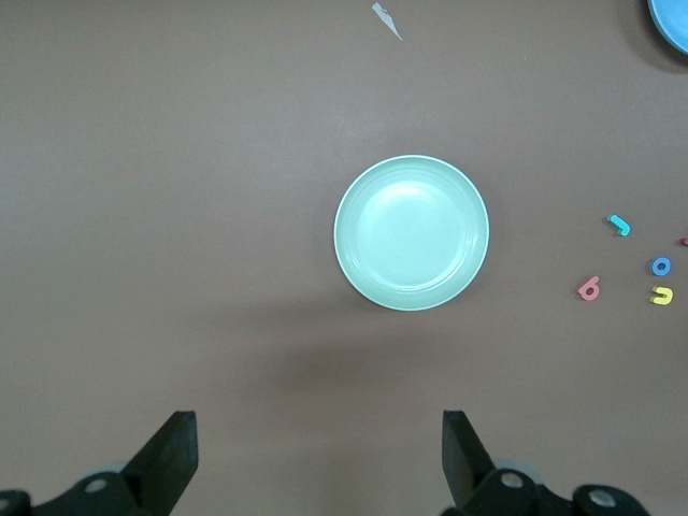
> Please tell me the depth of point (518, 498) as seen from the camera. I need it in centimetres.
9.7
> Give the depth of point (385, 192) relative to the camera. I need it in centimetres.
53.6
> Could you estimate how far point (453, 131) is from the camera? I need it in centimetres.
53.5
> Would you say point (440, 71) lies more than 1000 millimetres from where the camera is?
no
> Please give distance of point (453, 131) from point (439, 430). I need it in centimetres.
41.1
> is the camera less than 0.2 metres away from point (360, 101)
no
